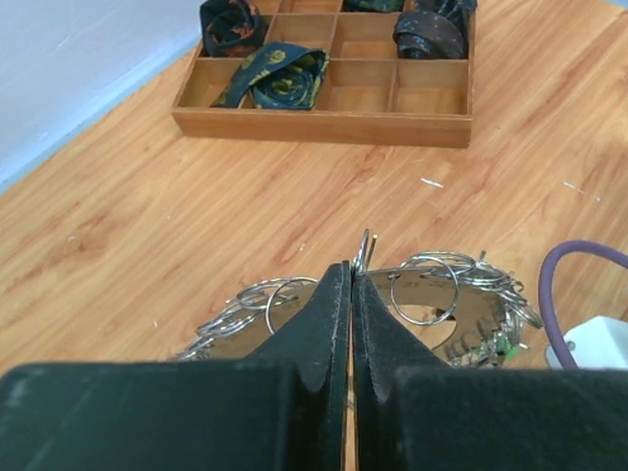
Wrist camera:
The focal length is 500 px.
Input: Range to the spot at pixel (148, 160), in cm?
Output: 62.3 cm
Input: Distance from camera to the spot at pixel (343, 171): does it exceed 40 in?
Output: No
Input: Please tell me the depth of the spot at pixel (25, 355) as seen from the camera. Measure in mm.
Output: 524 mm
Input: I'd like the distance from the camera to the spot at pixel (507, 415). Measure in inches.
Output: 1.3 in
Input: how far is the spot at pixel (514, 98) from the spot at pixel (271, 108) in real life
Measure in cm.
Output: 28.8 cm
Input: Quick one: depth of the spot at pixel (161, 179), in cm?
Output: 60.5 cm
